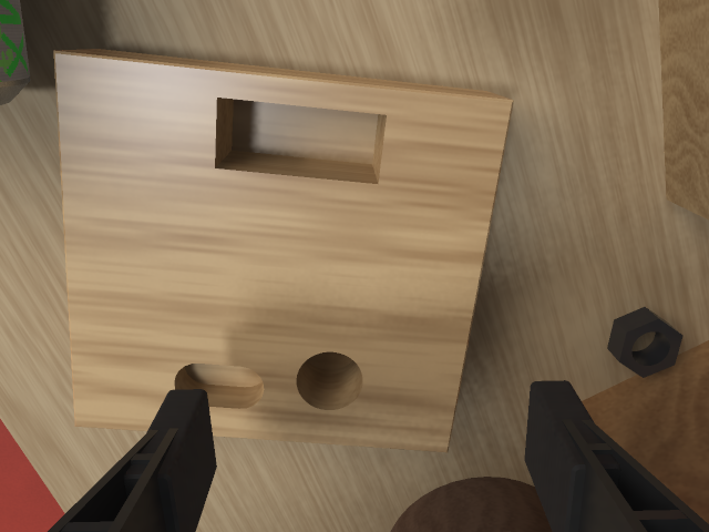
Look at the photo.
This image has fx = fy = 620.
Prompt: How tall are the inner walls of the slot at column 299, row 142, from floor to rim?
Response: 2.3 cm

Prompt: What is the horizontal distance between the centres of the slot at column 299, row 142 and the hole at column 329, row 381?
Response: 5.9 cm

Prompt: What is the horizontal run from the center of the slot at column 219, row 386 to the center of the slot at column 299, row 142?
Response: 6.3 cm

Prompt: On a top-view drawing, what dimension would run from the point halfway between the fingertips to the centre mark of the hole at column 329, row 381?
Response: 1.0 cm

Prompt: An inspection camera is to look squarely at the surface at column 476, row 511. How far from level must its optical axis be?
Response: 0 deg

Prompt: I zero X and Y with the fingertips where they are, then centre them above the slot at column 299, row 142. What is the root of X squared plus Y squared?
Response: 5.4 cm

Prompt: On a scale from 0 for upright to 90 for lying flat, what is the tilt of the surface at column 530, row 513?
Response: 0 deg

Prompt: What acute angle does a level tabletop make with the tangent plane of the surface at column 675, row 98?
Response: 90 deg

